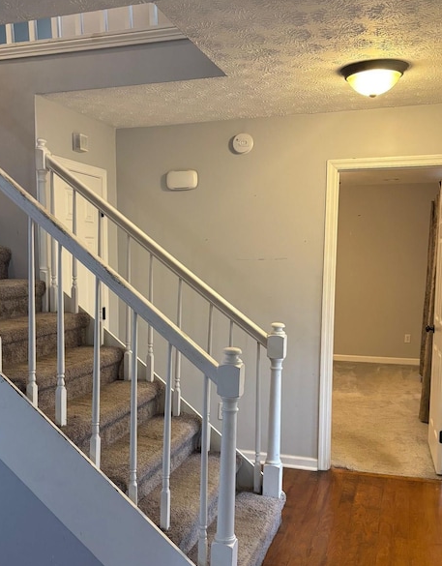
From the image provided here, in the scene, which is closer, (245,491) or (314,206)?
(245,491)

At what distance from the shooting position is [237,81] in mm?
3008

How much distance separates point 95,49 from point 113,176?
1.07 meters

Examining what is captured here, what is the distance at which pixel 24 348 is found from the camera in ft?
8.51

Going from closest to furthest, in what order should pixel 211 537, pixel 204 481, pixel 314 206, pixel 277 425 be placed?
pixel 204 481
pixel 211 537
pixel 277 425
pixel 314 206

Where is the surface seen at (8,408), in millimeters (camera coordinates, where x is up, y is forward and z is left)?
(-481, 2095, 814)

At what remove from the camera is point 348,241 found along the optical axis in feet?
24.6

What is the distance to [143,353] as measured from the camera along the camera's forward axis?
359cm

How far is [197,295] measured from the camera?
3935mm

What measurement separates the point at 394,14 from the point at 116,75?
1590 mm

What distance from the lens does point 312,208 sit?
374cm

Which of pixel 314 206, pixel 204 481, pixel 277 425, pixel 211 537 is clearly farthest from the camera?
pixel 314 206

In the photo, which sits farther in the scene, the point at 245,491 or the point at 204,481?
the point at 245,491

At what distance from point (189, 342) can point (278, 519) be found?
4.67 feet

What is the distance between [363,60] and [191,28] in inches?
34.1

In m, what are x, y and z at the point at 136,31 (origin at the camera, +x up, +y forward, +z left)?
(1.36, 3.10, 0.46)

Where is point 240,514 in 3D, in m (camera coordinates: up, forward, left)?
(-1.13, 2.71, -0.09)

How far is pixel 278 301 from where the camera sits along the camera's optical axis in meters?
3.84

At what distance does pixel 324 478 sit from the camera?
3.66 metres

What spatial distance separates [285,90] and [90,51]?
1.11 meters

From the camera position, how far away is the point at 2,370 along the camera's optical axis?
2322mm

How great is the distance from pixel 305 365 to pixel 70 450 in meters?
2.05

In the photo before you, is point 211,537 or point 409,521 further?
point 409,521
